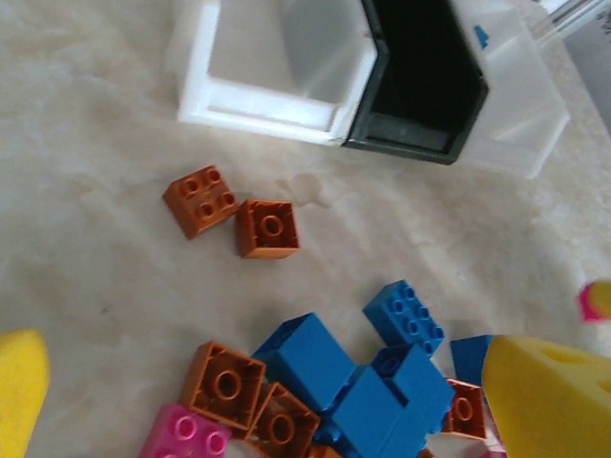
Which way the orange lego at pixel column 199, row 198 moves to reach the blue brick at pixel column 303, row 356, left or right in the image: right.
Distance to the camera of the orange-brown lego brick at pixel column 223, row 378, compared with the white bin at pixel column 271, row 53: closer.
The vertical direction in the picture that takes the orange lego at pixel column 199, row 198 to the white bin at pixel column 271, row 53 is up.
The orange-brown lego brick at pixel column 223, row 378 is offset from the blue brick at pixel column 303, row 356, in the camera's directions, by 4.0 centimetres left, 0.8 centimetres down and 0.9 centimetres back.
